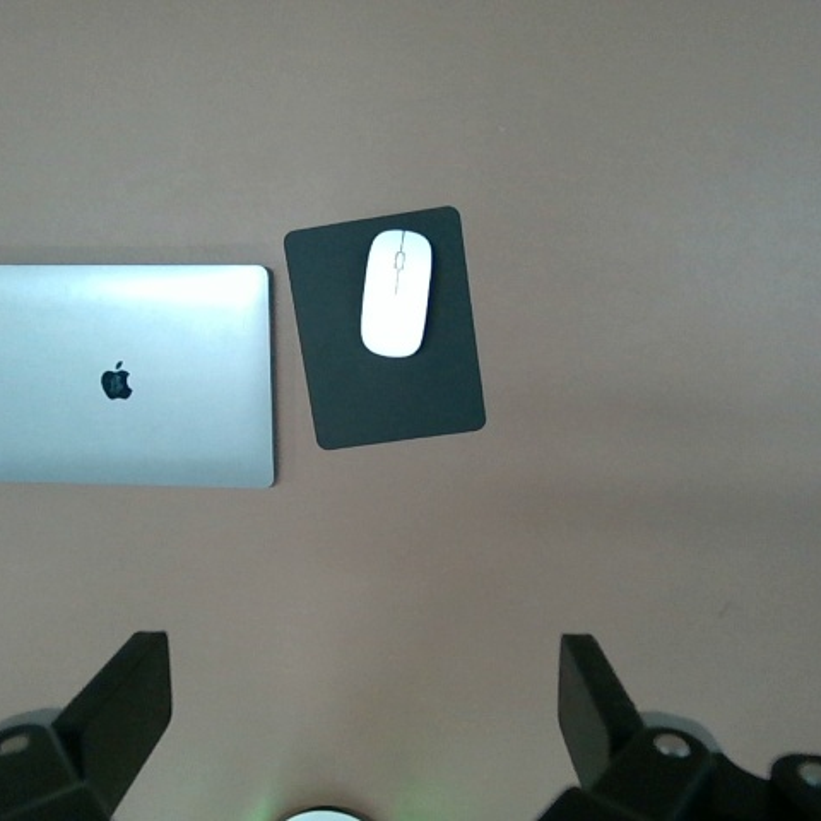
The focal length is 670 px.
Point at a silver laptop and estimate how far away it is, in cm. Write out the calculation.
Pixel: (113, 375)
Edge pixels: (114, 265), (114, 483)
Size in the image = 483 - 265 = 218 px
True size ~ 21.0 cm
Distance = focal length * true size / size in the image = 670 * 21.0 / 218 = 64.5 cm
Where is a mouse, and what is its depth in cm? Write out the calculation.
Pixel: (397, 264)
Edge pixels: (389, 357), (403, 229)
Size in the image = sqrt((403 - 389)**2 + (357 - 229)**2) = 129 px
True size ~ 11.4 cm
Distance = focal length * true size / size in the image = 670 * 11.4 / 129 = 59.2 cm
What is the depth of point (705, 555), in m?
0.641
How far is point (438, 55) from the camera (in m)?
0.578
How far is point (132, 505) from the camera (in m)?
0.661
